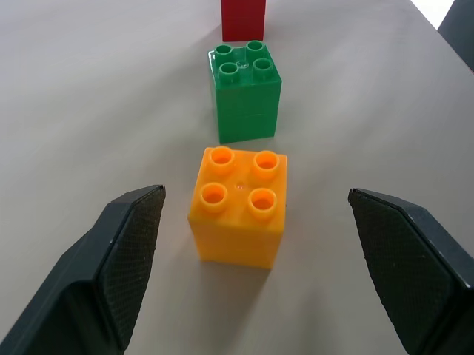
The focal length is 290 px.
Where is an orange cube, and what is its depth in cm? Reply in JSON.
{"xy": [235, 218], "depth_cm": 10.0}
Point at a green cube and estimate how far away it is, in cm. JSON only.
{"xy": [246, 79], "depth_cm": 14.7}
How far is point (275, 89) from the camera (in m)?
0.147
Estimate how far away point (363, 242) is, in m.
0.093
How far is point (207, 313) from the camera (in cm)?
11.2
